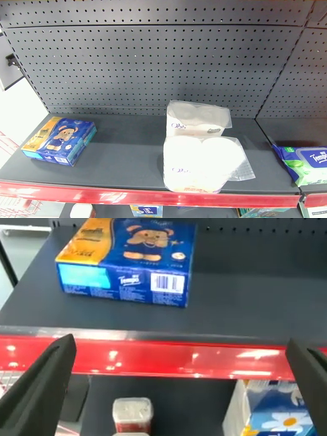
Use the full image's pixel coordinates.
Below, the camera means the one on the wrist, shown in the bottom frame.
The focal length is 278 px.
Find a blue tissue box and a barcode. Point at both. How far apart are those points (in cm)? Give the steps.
Blue tissue box: at (125, 256), depth ≈ 33.0 cm
Barcode: at (164, 284), depth ≈ 32.7 cm
Difference across the image ≈ 5.8 cm
Depth difference = 33.0 - 32.7 = 0.3 cm
Distance = sqrt(difference across the image^2 + depth difference^2) = sqrt(5.8^2 + 0.3^2) = 5.8 cm
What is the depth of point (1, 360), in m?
0.31
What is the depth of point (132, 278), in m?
0.33
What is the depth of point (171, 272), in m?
0.32
